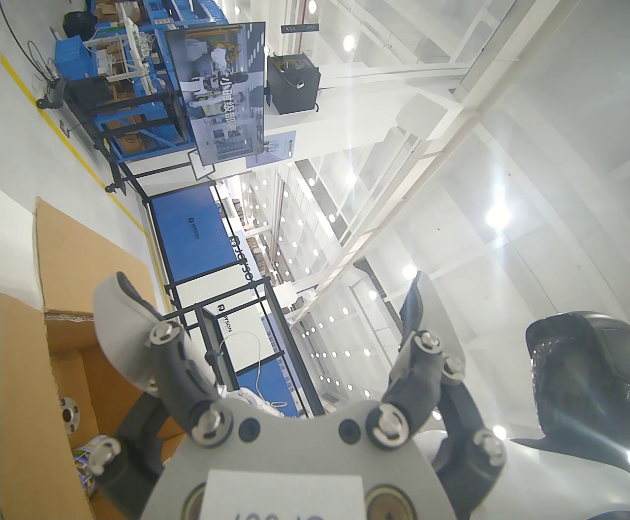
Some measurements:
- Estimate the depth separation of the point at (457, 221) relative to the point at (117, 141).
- Around 184 centimetres.
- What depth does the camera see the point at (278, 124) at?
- Around 330 centimetres.
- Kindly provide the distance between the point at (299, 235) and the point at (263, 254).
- Around 112 centimetres.
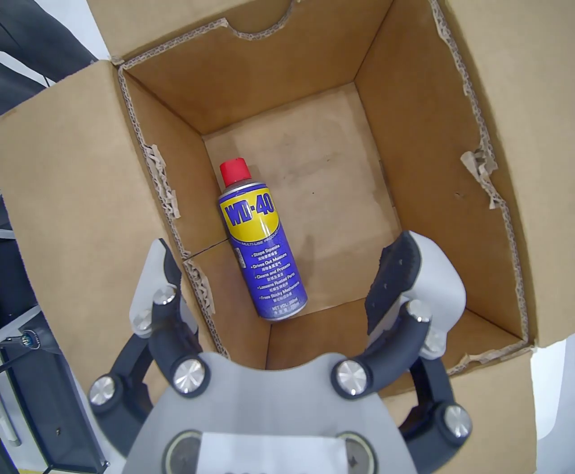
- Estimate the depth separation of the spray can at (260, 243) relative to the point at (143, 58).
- Around 9 centimetres.
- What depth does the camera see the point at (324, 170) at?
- Around 29 centimetres.
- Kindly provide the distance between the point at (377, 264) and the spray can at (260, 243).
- Around 17 centimetres.
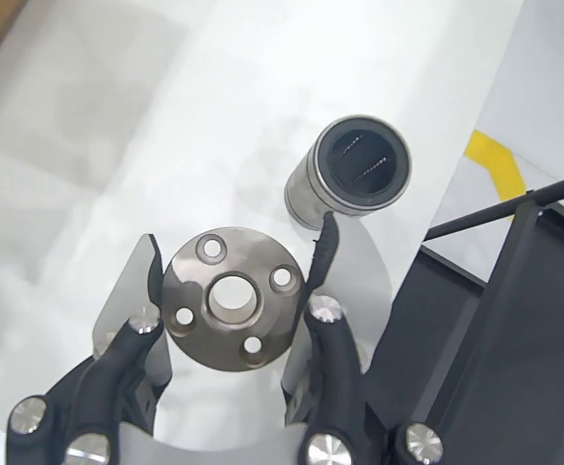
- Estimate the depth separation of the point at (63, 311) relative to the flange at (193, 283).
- Around 9 centimetres.
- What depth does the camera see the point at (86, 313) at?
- Around 20 centimetres.
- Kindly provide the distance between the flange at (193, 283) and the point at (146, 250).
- Around 2 centimetres.
